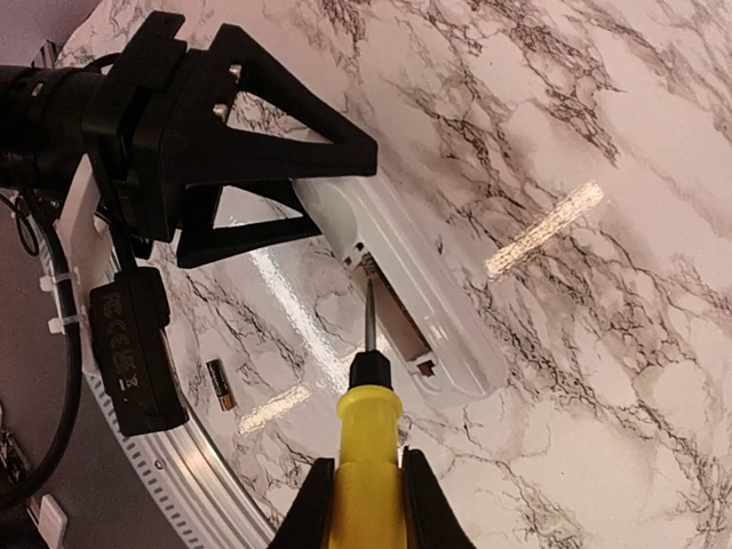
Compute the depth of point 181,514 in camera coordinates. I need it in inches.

~13 in.

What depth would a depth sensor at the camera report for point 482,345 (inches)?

~5 in.

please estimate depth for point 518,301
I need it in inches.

~9 in.

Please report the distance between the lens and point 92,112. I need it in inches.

~4 in.

